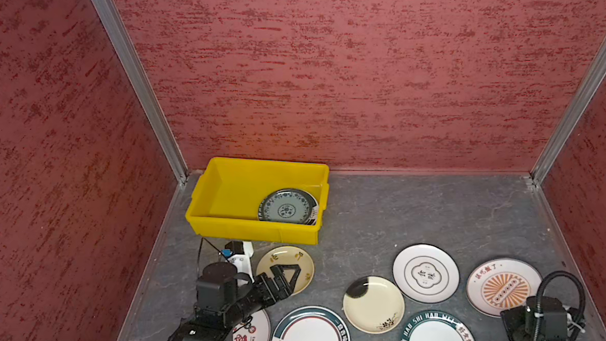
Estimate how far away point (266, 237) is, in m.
1.056
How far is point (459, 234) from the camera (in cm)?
109.9
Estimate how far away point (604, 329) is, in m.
0.965
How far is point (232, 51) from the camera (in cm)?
95.6
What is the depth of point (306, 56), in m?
0.962
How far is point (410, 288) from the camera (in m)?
0.974
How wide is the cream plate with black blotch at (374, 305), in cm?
15.6
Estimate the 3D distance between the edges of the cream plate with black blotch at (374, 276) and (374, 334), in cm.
14.4
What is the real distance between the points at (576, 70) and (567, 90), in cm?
6.6
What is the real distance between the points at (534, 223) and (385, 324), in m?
0.583
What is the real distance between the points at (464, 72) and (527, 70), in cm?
17.3
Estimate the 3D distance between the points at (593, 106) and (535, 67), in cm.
20.4
